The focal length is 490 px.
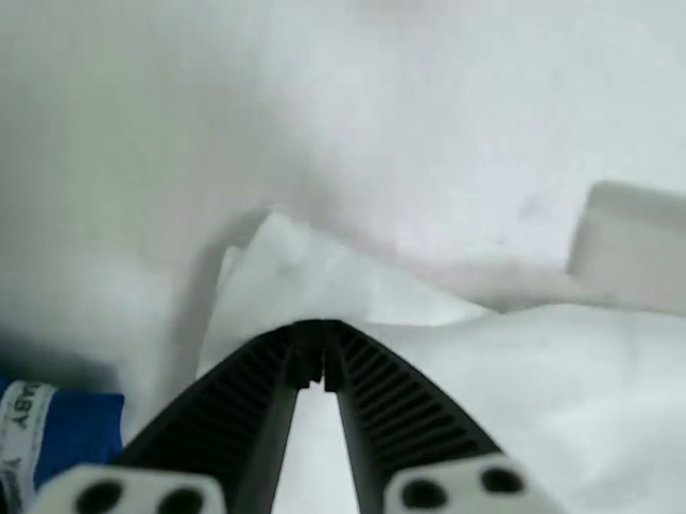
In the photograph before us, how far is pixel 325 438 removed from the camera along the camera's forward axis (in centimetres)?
15.1

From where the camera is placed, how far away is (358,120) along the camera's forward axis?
11.2cm

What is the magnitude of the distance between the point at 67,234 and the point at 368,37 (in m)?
0.088

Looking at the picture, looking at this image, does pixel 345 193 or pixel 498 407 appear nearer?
pixel 345 193

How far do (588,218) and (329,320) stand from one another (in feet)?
0.237

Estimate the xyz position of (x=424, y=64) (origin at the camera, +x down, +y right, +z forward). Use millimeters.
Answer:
(-42, 18, 108)

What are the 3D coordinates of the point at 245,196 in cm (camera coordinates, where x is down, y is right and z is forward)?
(-1.5, -2.4, 12.0)

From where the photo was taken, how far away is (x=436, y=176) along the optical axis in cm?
11.8

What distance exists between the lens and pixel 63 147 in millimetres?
114

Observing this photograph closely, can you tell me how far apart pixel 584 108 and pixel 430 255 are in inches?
1.94

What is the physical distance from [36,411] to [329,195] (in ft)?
0.295

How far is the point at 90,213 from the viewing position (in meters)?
0.122

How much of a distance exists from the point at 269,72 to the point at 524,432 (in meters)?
0.132

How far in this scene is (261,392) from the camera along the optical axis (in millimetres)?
102

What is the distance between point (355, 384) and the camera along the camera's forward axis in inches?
4.13

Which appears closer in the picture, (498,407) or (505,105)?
(505,105)

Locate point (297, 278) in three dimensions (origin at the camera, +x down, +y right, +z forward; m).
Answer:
(0.006, -0.012, 0.125)

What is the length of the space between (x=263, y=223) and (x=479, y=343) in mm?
72

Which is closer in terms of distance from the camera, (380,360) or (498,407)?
(380,360)

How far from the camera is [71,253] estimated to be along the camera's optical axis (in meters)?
0.127

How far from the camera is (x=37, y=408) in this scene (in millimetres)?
121
